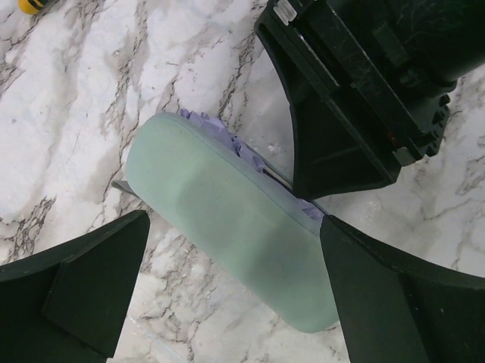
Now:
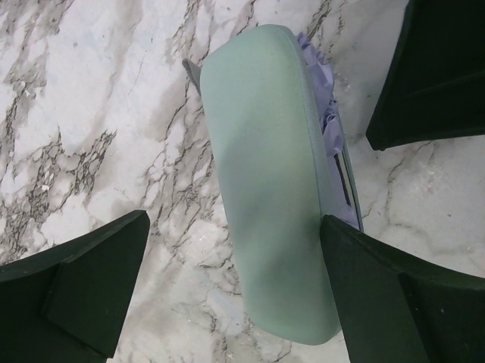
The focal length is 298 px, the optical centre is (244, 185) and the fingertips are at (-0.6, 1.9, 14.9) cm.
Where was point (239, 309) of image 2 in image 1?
[183, 356]
